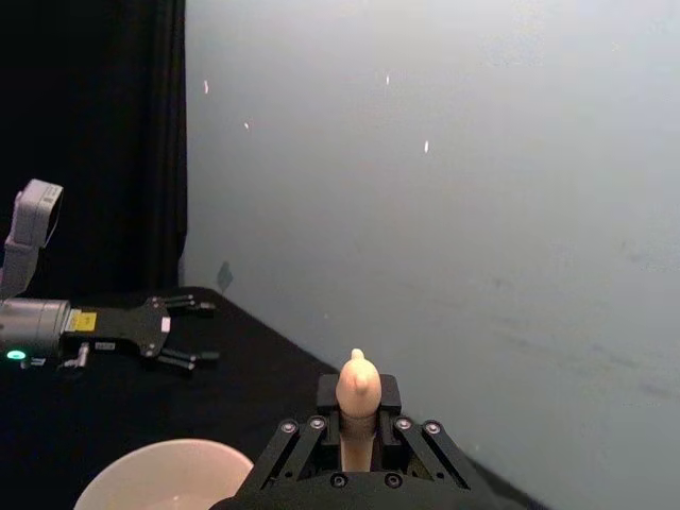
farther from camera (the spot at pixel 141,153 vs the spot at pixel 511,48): the spot at pixel 141,153
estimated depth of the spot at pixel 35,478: 40.2 cm
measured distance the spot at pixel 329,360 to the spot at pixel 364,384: 56.1 cm
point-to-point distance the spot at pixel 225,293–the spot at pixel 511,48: 71.7 cm
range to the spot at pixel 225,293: 92.4 cm
